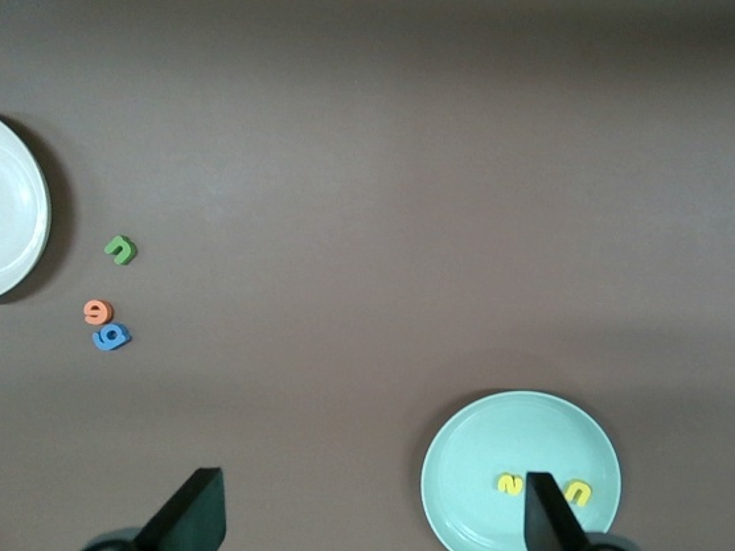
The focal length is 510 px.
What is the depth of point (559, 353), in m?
0.52
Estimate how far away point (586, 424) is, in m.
0.51
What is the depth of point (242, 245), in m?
0.52
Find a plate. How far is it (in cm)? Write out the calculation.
Location: (513, 434)
Endpoints: (435, 533), (600, 428)
Size in the image = √((600 - 435)² + (533 - 428)²) = 196 px
Physical size ≈ 19.8 cm
Distance from the camera = focal length × physical size / size in the image = 510 × 19.8 / 196 = 51.5 cm
